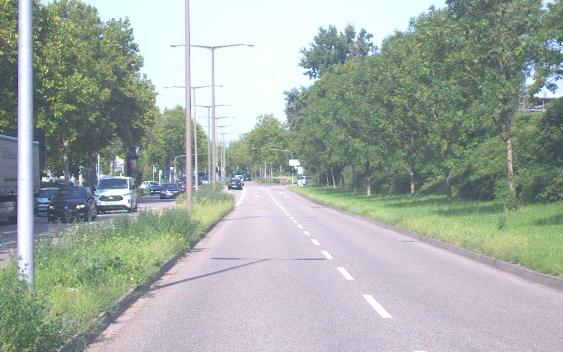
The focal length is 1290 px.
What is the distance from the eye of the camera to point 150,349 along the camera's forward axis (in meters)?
12.4

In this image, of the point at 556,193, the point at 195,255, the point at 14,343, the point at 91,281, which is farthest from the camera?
the point at 556,193

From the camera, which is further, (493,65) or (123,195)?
(123,195)

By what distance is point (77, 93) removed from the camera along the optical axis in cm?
7219

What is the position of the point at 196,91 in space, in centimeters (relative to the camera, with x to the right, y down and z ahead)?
(-309, -308, 4724)

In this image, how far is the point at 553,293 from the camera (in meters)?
20.0

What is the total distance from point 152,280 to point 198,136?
30.1 metres

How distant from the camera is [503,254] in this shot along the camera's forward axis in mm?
25182

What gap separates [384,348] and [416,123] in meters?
46.5

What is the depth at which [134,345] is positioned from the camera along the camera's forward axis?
1273 centimetres

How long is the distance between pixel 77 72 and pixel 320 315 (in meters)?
58.7

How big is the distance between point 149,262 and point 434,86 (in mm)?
29851

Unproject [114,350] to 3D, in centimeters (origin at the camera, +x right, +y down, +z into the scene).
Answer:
(-160, 166, 1235)

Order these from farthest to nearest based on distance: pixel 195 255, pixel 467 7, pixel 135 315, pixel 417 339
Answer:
pixel 467 7, pixel 195 255, pixel 135 315, pixel 417 339

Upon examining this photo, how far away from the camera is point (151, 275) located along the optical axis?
17.1 metres

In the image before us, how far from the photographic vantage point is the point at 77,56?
242ft

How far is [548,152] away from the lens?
62000 millimetres

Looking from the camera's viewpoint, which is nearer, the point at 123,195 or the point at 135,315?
the point at 135,315

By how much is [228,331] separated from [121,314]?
1.17 m

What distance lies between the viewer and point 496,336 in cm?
1399

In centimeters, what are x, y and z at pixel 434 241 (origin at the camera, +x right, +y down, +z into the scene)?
(420, 178, 3524)

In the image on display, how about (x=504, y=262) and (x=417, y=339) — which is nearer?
(x=417, y=339)

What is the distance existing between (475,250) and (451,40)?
1625cm
